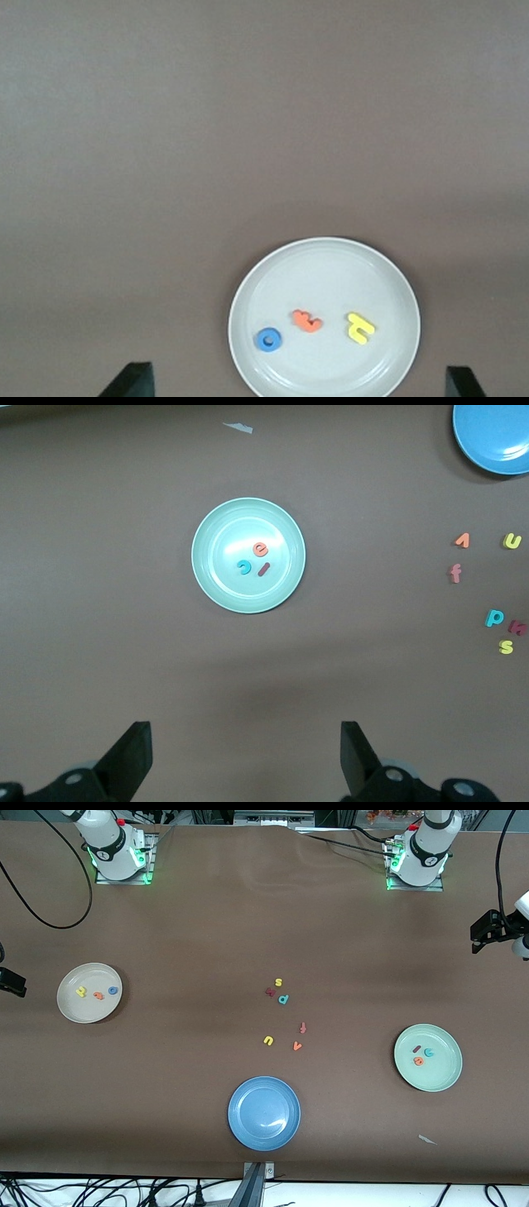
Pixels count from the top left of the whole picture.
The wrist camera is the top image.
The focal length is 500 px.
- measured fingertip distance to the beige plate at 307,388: 40 cm
